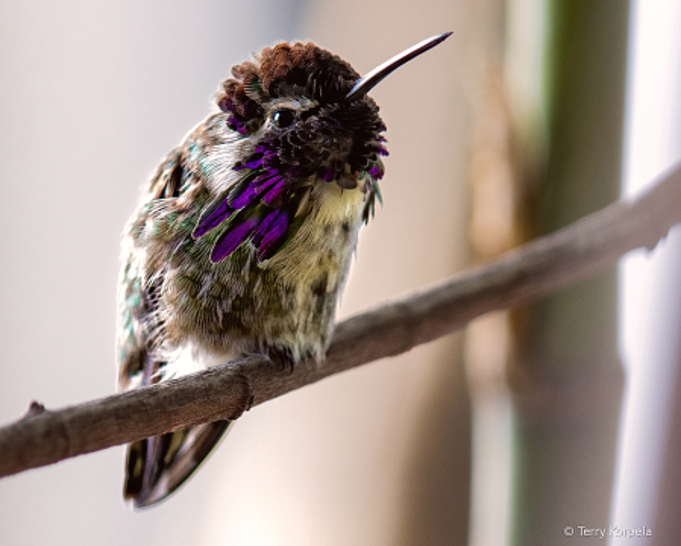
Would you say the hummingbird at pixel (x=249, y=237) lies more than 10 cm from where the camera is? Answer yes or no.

Yes

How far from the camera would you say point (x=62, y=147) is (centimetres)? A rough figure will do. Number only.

19

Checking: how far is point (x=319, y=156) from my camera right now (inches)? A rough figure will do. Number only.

5

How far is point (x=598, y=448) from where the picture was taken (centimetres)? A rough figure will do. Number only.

15

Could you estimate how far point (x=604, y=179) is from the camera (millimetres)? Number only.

167

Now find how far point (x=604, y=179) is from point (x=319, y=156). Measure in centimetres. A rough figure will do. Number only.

6

